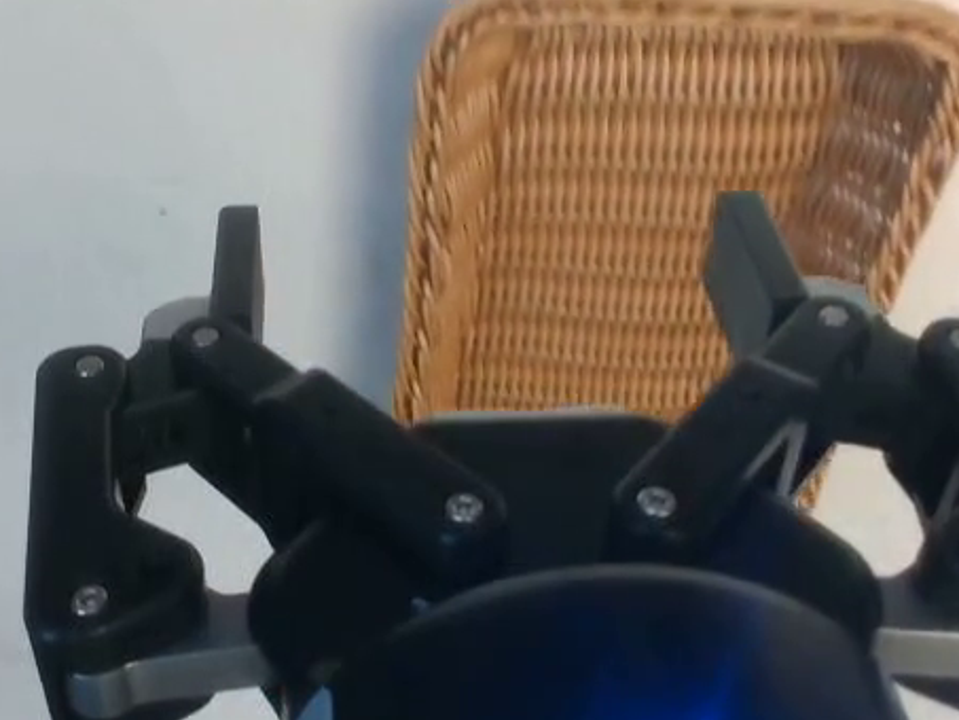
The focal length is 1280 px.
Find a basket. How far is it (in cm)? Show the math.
Pixel: (593, 102)
Opposite edges: (409, 199), (934, 199)
Apparent size = 934 − 409 = 525 px
Actual size ≈ 19.4 cm
Depth = focal length × actual size / apparent size = 1280 × 19.4 / 525 = 47.3 cm
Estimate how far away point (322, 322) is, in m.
0.591
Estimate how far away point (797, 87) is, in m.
0.498
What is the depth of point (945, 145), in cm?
47.0
